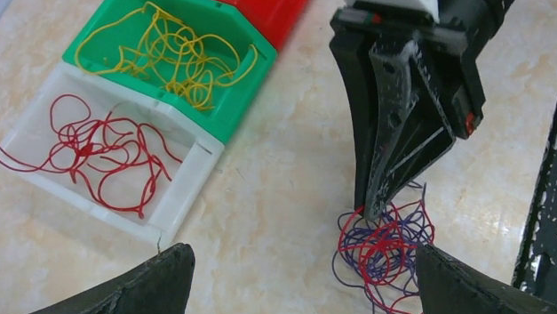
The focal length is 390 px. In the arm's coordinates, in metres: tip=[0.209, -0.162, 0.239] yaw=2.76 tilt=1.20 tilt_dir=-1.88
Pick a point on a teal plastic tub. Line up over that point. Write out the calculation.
Teal plastic tub: pixel (206, 14)
Going straight down, the gripper lands at: (345, 301)
Gap right in the picture ≈ -0.129 m
Gap up in the picture ≈ 0.283 m
Picture right, in the arm's axes = (cos(yaw), sin(yaw)) = (cos(2.76), sin(2.76)) = (-0.928, 0.372)
Picture up, in the arm's axes = (-sin(yaw), cos(yaw)) = (-0.372, -0.928)
Move = gap right × picture right + gap up × picture up = -0.129 × (-0.928, 0.372) + 0.283 × (-0.372, -0.928) = (0.014, -0.311) m
Goal = tip + move = (0.209, -0.162) + (0.014, -0.311) = (0.223, -0.473) m
Distance to move = √(0.014² + (-0.311)²) = 0.311 m
Lined up before the move (within 0.02 m)? 0.311 ≥ 0.02, so no
